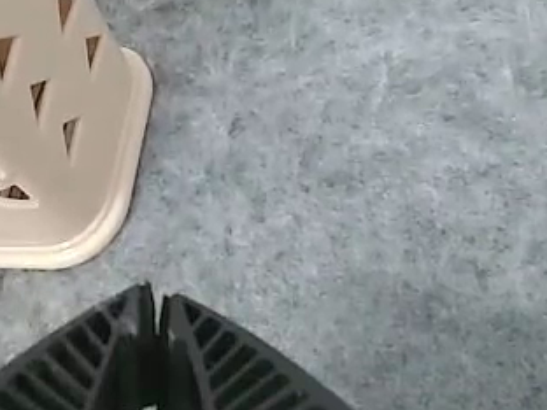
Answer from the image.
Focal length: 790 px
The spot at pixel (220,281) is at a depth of 19.8 cm.
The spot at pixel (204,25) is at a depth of 23.8 cm.
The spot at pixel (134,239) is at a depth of 20.9 cm.
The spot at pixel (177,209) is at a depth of 21.1 cm.
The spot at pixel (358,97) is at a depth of 21.3 cm.
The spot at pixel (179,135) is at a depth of 22.1 cm.
